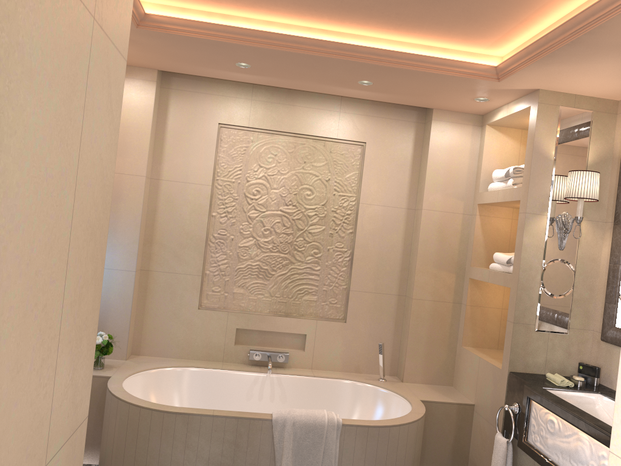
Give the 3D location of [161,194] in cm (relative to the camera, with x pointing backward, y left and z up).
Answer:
(-376, 104, 27)

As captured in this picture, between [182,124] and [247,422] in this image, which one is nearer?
[247,422]

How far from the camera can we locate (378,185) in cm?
394

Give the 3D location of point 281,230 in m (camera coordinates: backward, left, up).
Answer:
(-3.89, 0.21, 0.02)

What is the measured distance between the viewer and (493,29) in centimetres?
271

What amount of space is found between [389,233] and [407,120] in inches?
33.0

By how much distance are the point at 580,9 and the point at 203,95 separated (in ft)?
7.90

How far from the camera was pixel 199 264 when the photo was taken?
3801 mm

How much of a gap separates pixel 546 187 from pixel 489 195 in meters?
0.52

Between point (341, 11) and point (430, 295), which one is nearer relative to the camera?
point (341, 11)

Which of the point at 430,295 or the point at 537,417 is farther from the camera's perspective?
the point at 430,295

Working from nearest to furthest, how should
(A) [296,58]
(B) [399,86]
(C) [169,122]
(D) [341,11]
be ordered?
(D) [341,11] → (A) [296,58] → (B) [399,86] → (C) [169,122]

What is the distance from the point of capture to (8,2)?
1.66ft

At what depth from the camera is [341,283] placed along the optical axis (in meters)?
3.94

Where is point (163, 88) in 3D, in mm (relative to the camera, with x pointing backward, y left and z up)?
(-3753, 1026, 1009)

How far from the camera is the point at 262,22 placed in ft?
9.59

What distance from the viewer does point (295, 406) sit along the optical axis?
3.66m

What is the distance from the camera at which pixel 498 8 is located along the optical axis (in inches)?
97.5

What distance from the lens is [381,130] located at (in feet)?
12.9

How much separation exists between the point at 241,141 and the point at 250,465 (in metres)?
2.14

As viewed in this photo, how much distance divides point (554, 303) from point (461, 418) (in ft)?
3.19

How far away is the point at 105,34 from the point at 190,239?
120 inches

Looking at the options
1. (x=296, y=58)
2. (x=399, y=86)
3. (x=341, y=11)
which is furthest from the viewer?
(x=399, y=86)
